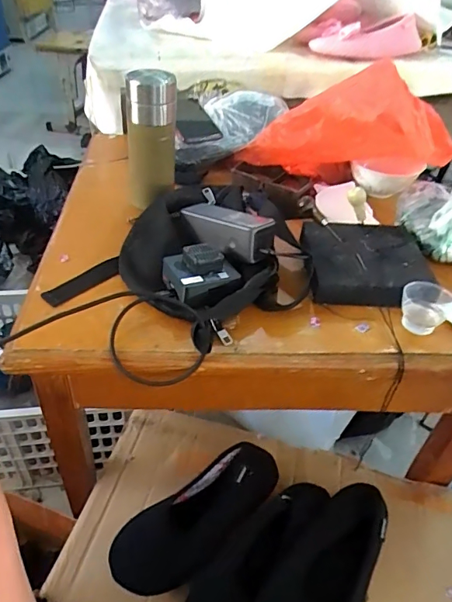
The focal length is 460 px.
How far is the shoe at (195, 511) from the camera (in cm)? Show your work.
Opposite edges: (120, 587), (267, 450)
True size parallel to the image plane: about 26.6 cm
Size in the image = sqrt((267 - 120)^2 + (587 - 450)^2) = 201 px
Depth = focal length * true size / size in the image = 460 * 26.6 / 201 = 60.9 cm
